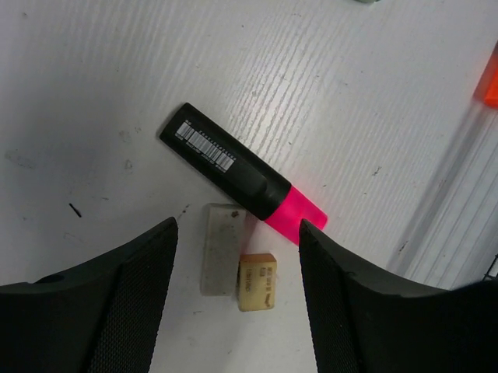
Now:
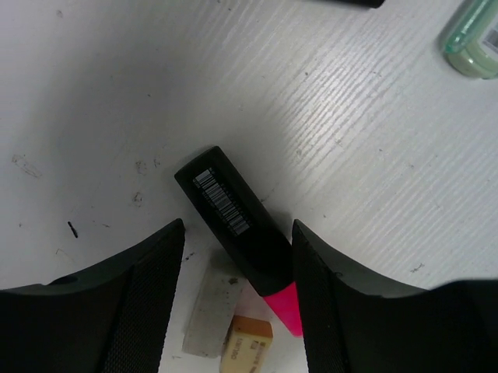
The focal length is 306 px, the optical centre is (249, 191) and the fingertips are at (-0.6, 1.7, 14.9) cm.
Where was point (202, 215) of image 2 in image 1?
[190, 162]
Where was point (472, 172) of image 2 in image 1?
[394, 79]
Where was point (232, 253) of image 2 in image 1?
[225, 188]
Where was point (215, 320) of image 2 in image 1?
[226, 256]
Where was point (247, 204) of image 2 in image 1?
[227, 144]
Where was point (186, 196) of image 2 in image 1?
[173, 151]
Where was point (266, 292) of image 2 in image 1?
[265, 215]
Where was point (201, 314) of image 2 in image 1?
[212, 253]
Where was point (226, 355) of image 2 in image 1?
[241, 289]
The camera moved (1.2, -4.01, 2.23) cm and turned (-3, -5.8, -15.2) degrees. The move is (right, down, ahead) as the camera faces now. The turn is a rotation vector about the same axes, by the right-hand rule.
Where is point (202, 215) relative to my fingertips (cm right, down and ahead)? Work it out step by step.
Same point in image 1: (190, 162)
Lens distortion: small
Without the rotation = (190, 162) rotated by (3, 5.8, 15.2) degrees = (233, 136)
Disparity in y = 136 - 215 = -79 px
Pixels from centre = 136 - 191 = -55 px
Depth = (focal length · move down - pixels from centre · move ahead) / disparity = (306 · (-4.01) - (-55) · 2.23) / (-79) = (-1227.06 - (-122.65)) / (-79) = -1104.41 / (-79) = 14.0 cm
Right of the camera = (x - centre x) · depth / focal length = (202 - 249) · 14.0 / 306 = -2.2 cm
Down from the camera = (y - centre y) · depth / focal length = (215 - 191) · 14.0 / 306 = 1.1 cm
Offset = (right, down, depth) - fingertips = (-2.2, 1.1, 14.0) - (-0.6, 1.7, 14.9) = (-1.6, -0.6, -0.9) cm
If I closed now, would that point be between the fingertips? yes
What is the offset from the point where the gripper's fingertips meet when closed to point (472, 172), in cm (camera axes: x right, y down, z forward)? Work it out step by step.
Same point in image 1: (394, 79)
Lens distortion: small
Without the rotation = (394, 79) rotated by (3, 5.8, 15.2) degrees = (466, 103)
Disparity in y = 103 - 172 = -69 px
Pixels from centre = 103 - 191 = -88 px
Depth = (focal length · move down - pixels from centre · move ahead) / disparity = (306 · (-4.01) - (-88) · 2.23) / (-69) = (-1227.06 - (-196.24)) / (-69) = -1030.82 / (-69) = 14.9 cm
Right of the camera = (x - centre x) · depth / focal length = (472 - 249) · 14.9 / 306 = 10.9 cm
Down from the camera = (y - centre y) · depth / focal length = (172 - 191) · 14.9 / 306 = -0.9 cm
Offset = (right, down, depth) - fingertips = (10.9, -0.9, 14.9) - (-0.6, 1.7, 14.9) = (11.5, -2.6, 0.0) cm
If I closed now, would that point be between the fingertips? no
